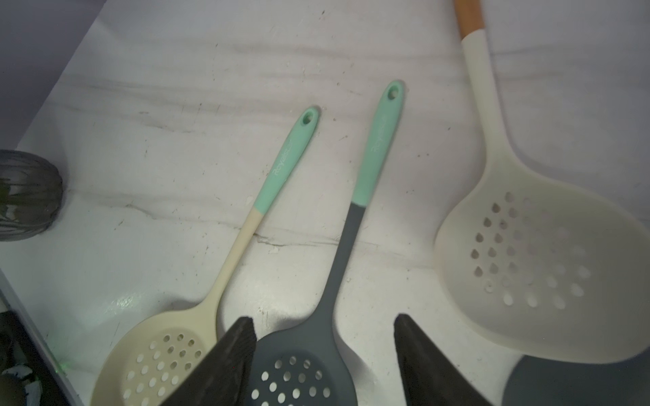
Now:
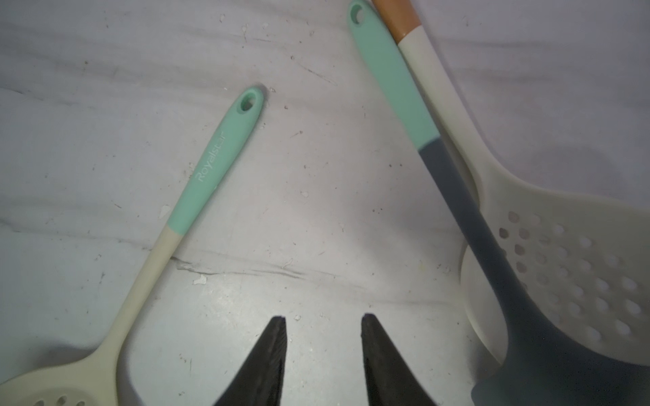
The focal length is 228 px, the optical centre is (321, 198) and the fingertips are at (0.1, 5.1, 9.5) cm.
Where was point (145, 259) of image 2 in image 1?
[236, 235]
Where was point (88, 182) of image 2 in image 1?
[199, 183]
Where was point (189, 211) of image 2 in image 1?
[268, 197]
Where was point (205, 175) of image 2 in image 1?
[279, 170]
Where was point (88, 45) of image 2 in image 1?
[201, 92]
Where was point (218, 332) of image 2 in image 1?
[287, 290]
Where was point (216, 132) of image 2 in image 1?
[286, 140]
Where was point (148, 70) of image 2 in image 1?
[239, 104]
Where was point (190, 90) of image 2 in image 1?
[267, 114]
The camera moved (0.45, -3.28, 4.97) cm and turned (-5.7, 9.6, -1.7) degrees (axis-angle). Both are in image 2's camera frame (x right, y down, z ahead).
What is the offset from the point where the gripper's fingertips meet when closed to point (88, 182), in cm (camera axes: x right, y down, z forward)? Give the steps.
In image 1: (199, 183)
Lens distortion: small
Corrected for the turn = (199, 183) rotated by (5.7, -9.6, 1.7) degrees = (143, 152)
Shift in x = 143 - 88 = 55 px
Pixels from centre = 143 - 321 = -178 px
Depth = (focal length * move right - pixels from centre * move ahead) / shift = (228 * 0.45 - (-178) * 4.97) / 55 = (102.6 - (-884.66)) / 55 = 987.26 / 55 = 18.0 cm
Right of the camera = (x - centre x) * depth / focal length = (88 - 321) * 18.0 / 228 = -18.4 cm
Down from the camera = (y - centre y) * depth / focal length = (182 - 198) * 18.0 / 228 = -1.3 cm
Offset = (right, down, depth) - fingertips = (-18.4, -1.3, 18.0) - (0.1, 5.1, 9.5) = (-18.5, -6.4, 8.5) cm
If I closed now, would that point be between the fingertips? no
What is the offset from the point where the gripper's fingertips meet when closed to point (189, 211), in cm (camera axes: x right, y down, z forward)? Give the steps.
In image 1: (268, 197)
Lens distortion: small
Corrected for the turn = (268, 197) rotated by (5.7, -9.6, 1.7) degrees = (226, 171)
Shift in y = 171 - 211 = -40 px
Pixels from centre = 171 - 198 = -27 px
Depth = (focal length * move down - pixels from centre * move ahead) / shift = (228 * (-3.28) - (-27) * 4.97) / (-40) = (-747.84 - (-134.19)) / (-40) = -613.65 / (-40) = 15.3 cm
Right of the camera = (x - centre x) * depth / focal length = (189 - 321) * 15.3 / 228 = -8.9 cm
Down from the camera = (y - centre y) * depth / focal length = (211 - 198) * 15.3 / 228 = 0.9 cm
Offset = (right, down, depth) - fingertips = (-8.9, 0.9, 15.3) - (0.1, 5.1, 9.5) = (-9.0, -4.2, 5.8) cm
If I closed now, would that point be between the fingertips? no
